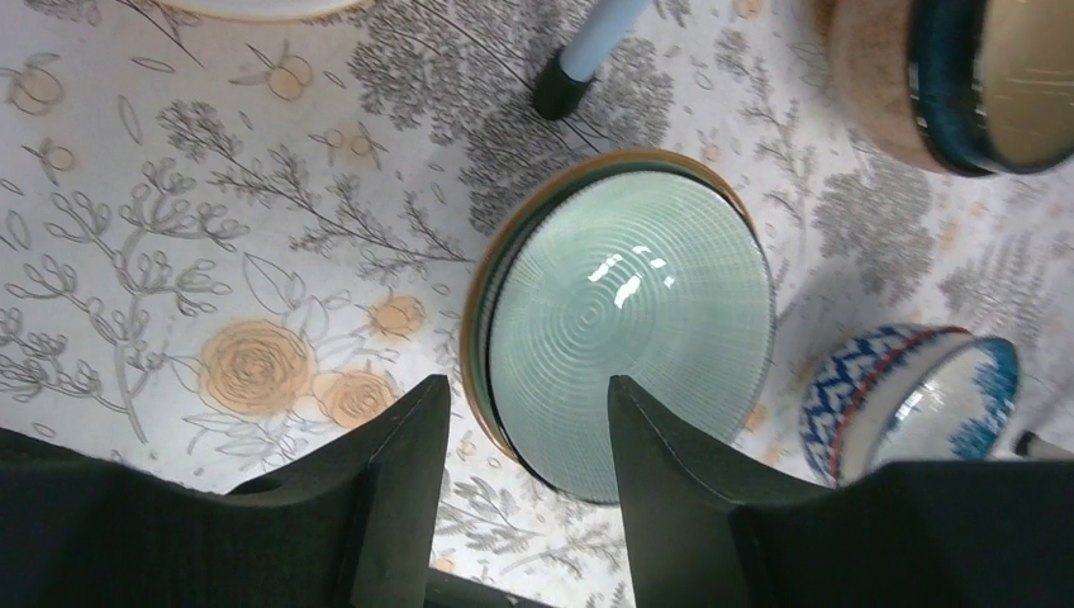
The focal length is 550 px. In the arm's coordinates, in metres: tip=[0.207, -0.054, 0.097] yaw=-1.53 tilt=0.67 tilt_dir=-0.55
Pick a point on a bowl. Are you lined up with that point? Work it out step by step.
Bowl: pixel (911, 393)
Spot straight below the gripper: (506, 352)
Offset right in the picture ≈ 0.192 m
Offset up in the picture ≈ -0.050 m
Picture right, in the arm's axes = (cos(yaw), sin(yaw)) = (cos(-1.53), sin(-1.53)) = (0.041, -0.999)
Picture up, in the arm's axes = (-sin(yaw), cos(yaw)) = (0.999, 0.041)
Move = offset right × picture right + offset up × picture up = 0.192 × (0.041, -0.999) + (-0.050) × (0.999, 0.041) = (-0.042, -0.194) m
New position = tip + move = (0.207, -0.054) + (-0.042, -0.194) = (0.165, -0.248) m
Distance to move = √((-0.042)² + (-0.194)²) = 0.198 m
Lined up (within 0.02 m)? 0.198 ≥ 0.02, so no
